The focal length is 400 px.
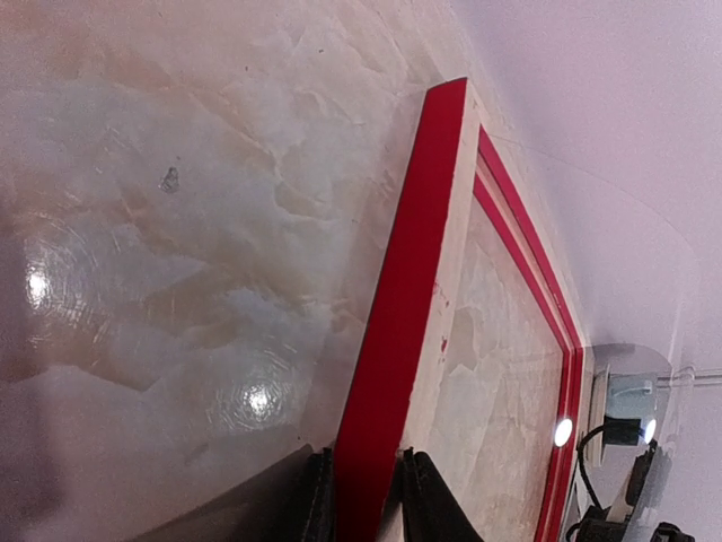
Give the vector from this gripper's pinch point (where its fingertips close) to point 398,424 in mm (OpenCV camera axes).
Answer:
(8, -12, 3)

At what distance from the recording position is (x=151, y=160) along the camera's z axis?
0.07 m

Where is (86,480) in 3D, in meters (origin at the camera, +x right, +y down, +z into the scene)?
(-0.049, 0.037, 0.052)

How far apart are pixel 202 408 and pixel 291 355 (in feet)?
0.09

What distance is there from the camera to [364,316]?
118mm

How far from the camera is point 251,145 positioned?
8.9cm

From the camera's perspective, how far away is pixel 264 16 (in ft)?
0.31

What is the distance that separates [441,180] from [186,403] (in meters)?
0.10

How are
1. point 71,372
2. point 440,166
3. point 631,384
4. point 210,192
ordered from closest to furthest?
1. point 71,372
2. point 210,192
3. point 440,166
4. point 631,384

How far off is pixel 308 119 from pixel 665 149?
0.34m

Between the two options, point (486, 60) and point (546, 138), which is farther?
point (546, 138)

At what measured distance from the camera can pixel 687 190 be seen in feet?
1.00

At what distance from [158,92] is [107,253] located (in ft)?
0.12

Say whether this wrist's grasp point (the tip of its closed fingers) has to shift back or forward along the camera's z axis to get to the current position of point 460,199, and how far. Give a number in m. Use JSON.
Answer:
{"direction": "forward", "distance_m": 0.041}

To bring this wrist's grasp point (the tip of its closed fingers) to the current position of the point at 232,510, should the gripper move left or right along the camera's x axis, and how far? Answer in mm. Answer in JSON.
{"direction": "left", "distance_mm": 30}

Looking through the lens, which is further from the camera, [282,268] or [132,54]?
[282,268]

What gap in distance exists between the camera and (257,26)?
91mm

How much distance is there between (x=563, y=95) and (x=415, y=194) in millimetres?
231

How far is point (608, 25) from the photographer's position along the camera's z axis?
8.12 inches

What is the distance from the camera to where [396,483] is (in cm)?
9.2

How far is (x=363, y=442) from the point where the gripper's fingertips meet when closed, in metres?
0.008

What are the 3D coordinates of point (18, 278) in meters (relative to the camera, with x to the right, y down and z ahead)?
(-0.056, 0.001, 0.048)

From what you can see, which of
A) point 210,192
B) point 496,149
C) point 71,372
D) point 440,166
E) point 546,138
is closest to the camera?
point 71,372

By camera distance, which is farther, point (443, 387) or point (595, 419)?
point (595, 419)

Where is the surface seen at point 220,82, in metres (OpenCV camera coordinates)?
(-0.033, -0.044, 0.083)

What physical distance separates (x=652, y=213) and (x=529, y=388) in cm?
25.5

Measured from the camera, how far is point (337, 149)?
11.4 cm
